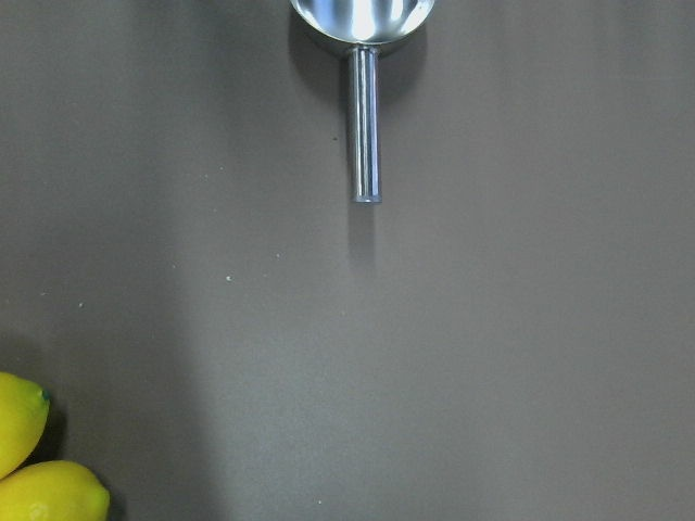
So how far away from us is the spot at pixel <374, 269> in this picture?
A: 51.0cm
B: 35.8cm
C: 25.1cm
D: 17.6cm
B
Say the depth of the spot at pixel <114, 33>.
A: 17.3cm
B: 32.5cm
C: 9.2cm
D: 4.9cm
B
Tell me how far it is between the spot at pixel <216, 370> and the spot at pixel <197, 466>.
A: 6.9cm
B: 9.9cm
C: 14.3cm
A
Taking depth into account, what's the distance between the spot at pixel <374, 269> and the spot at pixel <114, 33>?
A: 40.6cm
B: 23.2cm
B
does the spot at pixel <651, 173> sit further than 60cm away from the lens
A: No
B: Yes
A
